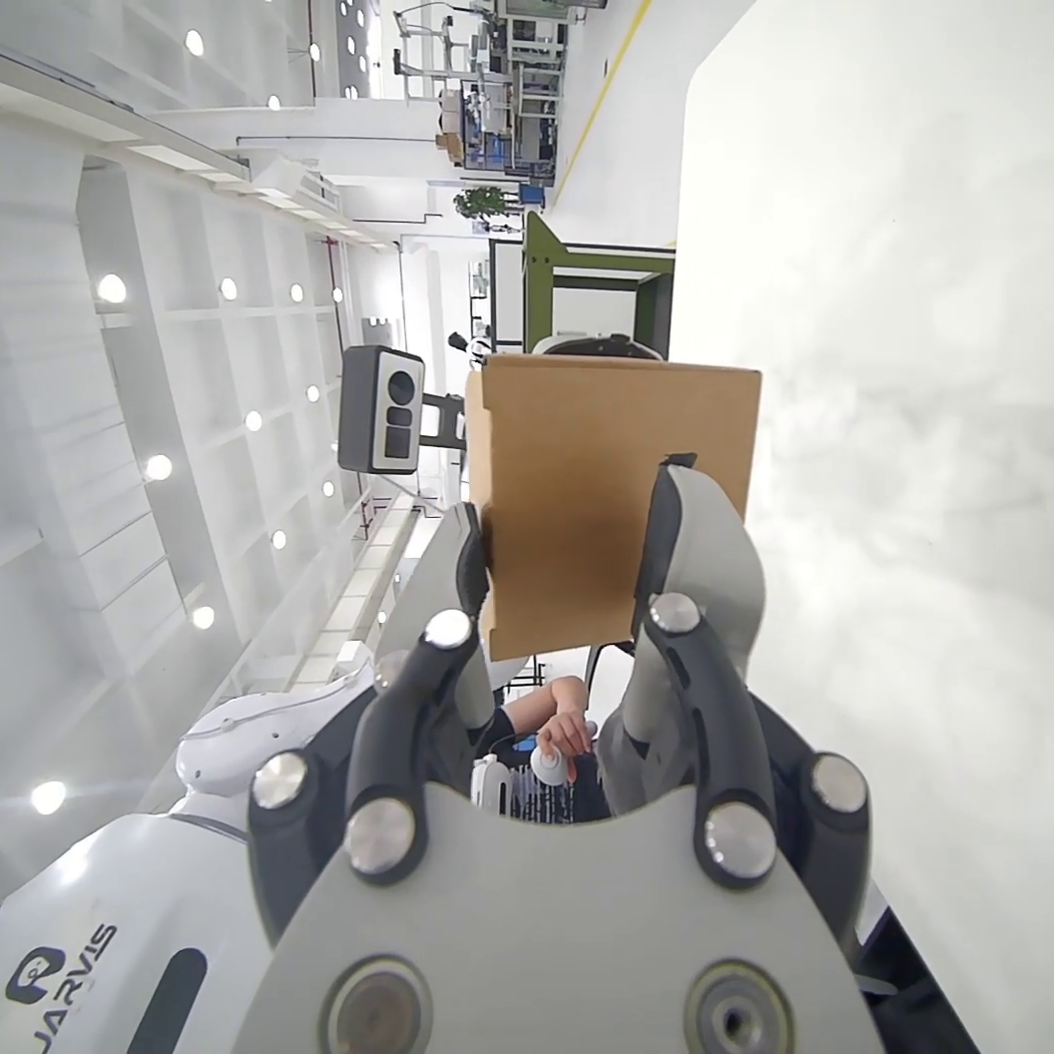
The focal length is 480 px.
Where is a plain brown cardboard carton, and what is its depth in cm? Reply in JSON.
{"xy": [568, 440], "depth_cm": 13.5}
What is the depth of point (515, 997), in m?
0.045
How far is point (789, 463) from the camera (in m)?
0.371
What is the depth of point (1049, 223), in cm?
17.7
